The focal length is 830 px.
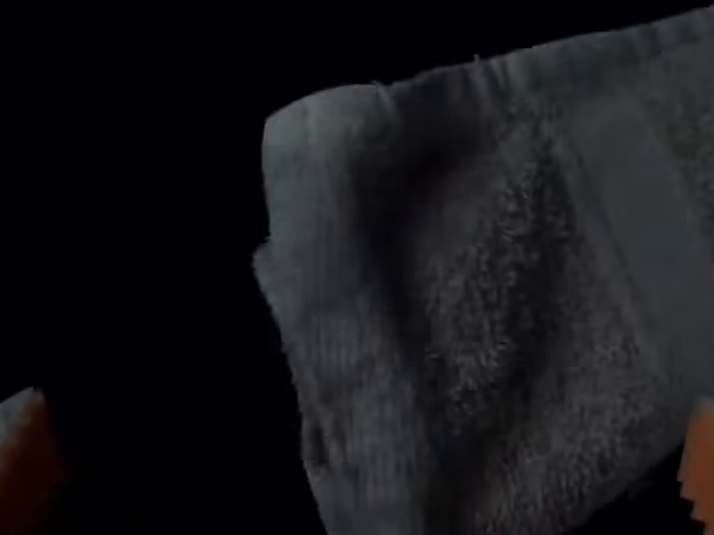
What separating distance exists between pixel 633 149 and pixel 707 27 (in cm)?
3.7

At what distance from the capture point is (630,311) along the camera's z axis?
16.0cm

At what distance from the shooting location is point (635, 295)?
16.1 centimetres

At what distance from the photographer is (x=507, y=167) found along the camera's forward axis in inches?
6.22

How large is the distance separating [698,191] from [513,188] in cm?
4.3

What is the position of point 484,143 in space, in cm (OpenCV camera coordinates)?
(2.5, -2.4, 15.7)

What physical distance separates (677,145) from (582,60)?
0.03 m

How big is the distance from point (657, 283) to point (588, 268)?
16 millimetres

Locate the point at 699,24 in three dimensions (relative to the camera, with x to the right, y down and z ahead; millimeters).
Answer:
(78, -56, 167)

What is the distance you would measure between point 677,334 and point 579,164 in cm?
4.0

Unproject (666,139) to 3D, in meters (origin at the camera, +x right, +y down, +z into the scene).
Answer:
(0.066, -0.028, 0.165)

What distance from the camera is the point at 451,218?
15.5 cm

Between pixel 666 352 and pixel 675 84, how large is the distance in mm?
58

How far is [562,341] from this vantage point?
15.8 centimetres

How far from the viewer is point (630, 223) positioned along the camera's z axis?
16.3 cm

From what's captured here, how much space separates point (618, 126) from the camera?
165 mm

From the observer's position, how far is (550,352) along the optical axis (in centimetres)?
15.7

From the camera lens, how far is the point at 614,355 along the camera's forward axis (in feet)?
0.52
